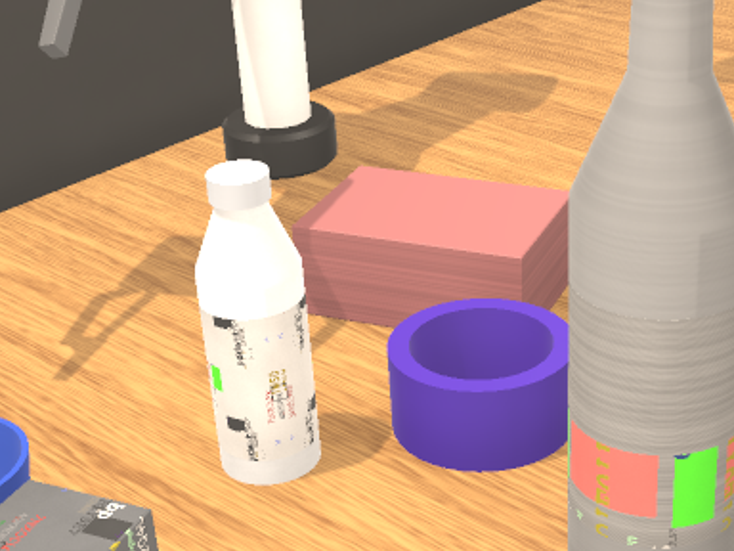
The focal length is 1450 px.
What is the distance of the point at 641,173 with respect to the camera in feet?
1.776

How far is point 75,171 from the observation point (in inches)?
43.59

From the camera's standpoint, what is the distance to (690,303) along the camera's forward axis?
0.552 meters

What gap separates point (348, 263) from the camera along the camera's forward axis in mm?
867

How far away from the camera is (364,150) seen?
1133 millimetres

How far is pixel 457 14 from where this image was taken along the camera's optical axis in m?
1.371

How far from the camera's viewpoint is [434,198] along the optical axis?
0.895 meters

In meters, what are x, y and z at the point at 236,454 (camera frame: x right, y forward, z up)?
(-0.066, 0.733, -0.091)

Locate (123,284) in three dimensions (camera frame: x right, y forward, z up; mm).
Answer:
(-159, 952, -6)

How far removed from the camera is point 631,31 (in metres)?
0.541

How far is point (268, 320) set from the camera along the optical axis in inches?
27.36
